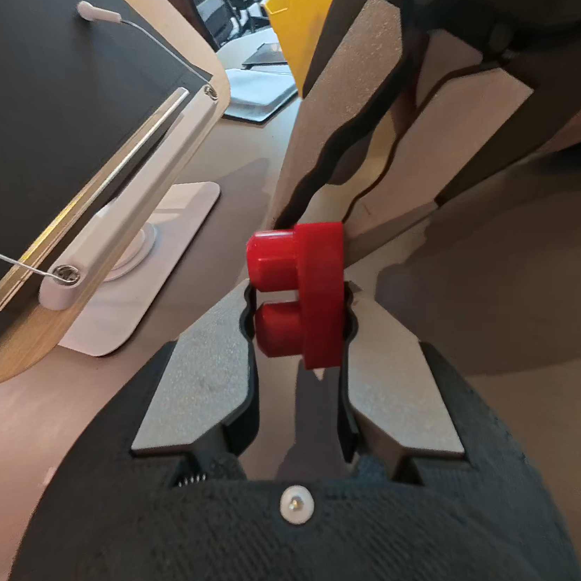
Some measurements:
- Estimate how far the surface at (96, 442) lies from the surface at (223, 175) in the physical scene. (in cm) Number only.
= 34.6
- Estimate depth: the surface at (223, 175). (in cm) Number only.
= 36.0
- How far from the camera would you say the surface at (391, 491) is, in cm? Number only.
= 4.8
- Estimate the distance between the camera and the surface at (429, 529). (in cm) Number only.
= 4.3
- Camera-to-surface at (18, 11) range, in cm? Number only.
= 19.3
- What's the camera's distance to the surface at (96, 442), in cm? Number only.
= 6.3
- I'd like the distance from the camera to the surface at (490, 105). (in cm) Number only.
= 9.4
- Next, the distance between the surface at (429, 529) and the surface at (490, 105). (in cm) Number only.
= 12.0
